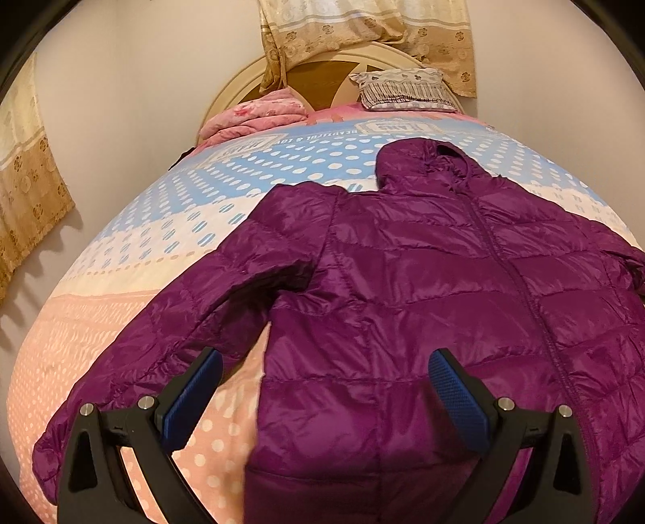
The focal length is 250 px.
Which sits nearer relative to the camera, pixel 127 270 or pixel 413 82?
pixel 127 270

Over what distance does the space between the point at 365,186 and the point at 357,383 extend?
0.331m

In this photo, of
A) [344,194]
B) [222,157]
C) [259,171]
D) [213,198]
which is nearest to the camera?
[344,194]

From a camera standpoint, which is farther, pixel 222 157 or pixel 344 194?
pixel 222 157

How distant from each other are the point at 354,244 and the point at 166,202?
57.2cm

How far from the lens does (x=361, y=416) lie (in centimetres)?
12.8

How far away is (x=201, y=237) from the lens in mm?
356

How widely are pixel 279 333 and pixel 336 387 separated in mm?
55

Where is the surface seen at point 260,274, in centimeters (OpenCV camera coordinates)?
(-5.3, -0.3, 19.9)

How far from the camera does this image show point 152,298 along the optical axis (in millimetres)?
247

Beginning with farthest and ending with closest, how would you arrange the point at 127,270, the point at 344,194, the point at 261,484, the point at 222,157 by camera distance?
the point at 222,157 → the point at 127,270 → the point at 344,194 → the point at 261,484

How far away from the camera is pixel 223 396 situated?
6.68 inches

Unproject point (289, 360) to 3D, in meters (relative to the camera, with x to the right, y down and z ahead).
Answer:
(-0.023, 0.054, 0.155)

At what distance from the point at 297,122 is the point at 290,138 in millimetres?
434

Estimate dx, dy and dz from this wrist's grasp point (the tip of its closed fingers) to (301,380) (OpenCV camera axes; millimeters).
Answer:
(-15, 29, 15)

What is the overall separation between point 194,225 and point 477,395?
450mm

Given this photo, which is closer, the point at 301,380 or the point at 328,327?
the point at 301,380

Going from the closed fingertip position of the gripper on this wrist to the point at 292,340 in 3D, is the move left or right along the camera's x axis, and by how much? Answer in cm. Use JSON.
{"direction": "left", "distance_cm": 2.2}

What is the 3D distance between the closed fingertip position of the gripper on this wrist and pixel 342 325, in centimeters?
4.9

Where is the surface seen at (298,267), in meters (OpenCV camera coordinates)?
(-0.022, -0.009, 0.206)

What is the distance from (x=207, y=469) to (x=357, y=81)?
1751 mm

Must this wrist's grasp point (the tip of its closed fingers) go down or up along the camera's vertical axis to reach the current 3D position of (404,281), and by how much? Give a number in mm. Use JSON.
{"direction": "up", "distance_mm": 32}

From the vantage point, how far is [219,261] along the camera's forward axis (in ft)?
0.864

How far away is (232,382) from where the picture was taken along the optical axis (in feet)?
0.585

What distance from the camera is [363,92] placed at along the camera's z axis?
1.143m

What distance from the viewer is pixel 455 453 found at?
0.098 metres

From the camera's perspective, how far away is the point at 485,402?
0.064 meters
